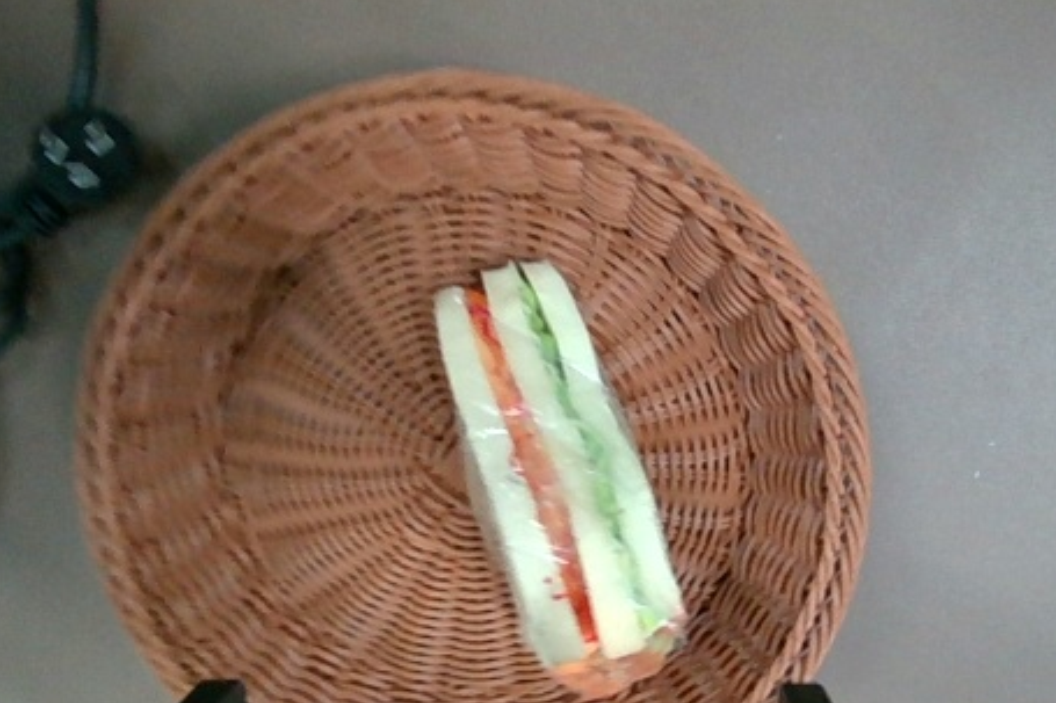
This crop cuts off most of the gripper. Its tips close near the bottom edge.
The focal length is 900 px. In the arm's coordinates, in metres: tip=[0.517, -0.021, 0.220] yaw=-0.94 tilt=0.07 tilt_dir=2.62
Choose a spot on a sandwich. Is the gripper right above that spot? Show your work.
Sandwich: pixel (553, 472)
Where the gripper would land: (569, 506)
Offset right in the image ≈ -0.006 m
Offset up in the image ≈ 0.008 m
Image right, in the arm's axes = (cos(yaw), sin(yaw)) = (cos(-0.94), sin(-0.94)) = (0.590, -0.808)
Image up, in the arm's axes = (-sin(yaw), cos(yaw)) = (0.808, 0.590)
Move = offset right × image right + offset up × image up = -0.006 × (0.590, -0.808) + 0.008 × (0.808, 0.590) = (0.003, 0.010) m
Target = tip + move = (0.517, -0.021) + (0.003, 0.010) = (0.520, -0.011) m
Distance to move = √(0.003² + 0.010²) = 0.010 m
Lined up (within 0.02 m)? 0.010 < 0.02, so yes
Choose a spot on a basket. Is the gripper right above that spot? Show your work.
Basket: pixel (256, 606)
Where the gripper would land: (569, 506)
Offset right in the image ≈ -0.142 m
Offset up in the image ≈ -0.072 m
Image right, in the arm's axes = (cos(yaw), sin(yaw)) = (cos(-0.94), sin(-0.94)) = (0.590, -0.808)
Image up, in the arm's axes = (-sin(yaw), cos(yaw)) = (0.808, 0.590)
Move = offset right × image right + offset up × image up = -0.142 × (0.590, -0.808) + (-0.072) × (0.808, 0.590) = (-0.142, 0.072) m
Target = tip + move = (0.517, -0.021) + (-0.142, 0.072) = (0.375, 0.051) m
Distance to move = √((-0.142)² + 0.072²) = 0.159 m
Lined up (within 0.02 m)? 0.159 ≥ 0.02, so no
